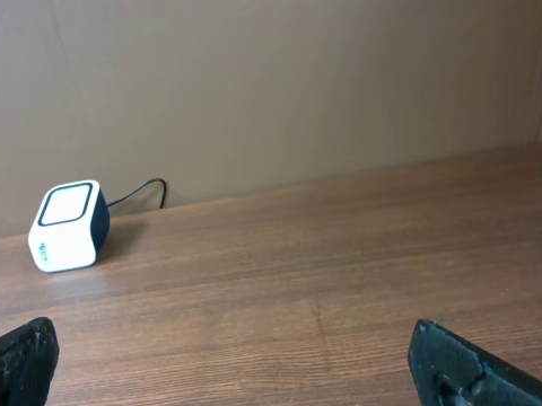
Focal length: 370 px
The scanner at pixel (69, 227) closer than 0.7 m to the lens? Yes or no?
yes
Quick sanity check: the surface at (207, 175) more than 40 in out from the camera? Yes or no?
no
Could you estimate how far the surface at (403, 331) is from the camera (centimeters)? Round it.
33 cm
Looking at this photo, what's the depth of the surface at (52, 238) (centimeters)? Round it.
46 cm
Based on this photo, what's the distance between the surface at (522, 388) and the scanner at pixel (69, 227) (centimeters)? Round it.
51 cm
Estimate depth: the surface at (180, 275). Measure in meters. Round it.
0.44 m
